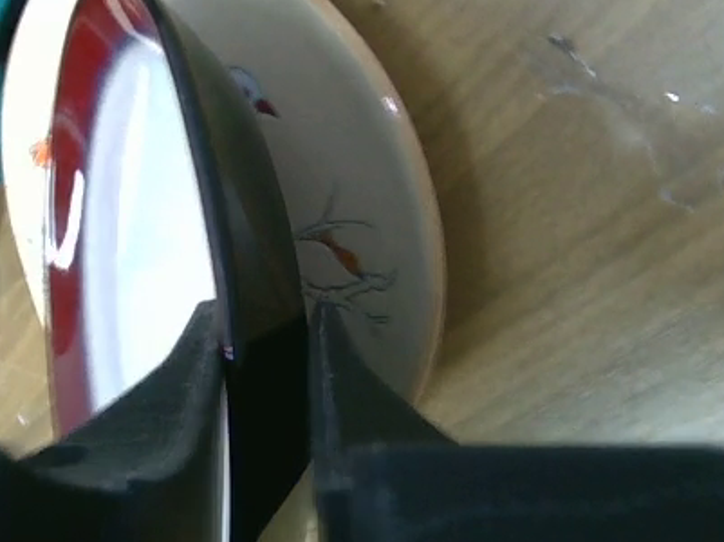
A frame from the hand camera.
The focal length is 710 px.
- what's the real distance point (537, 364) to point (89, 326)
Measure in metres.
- Around 0.156 meters, point to point.
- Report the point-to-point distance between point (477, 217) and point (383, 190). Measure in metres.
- Roughly 0.025 meters in a straight line.
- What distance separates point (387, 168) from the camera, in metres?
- It's 0.179 meters away.
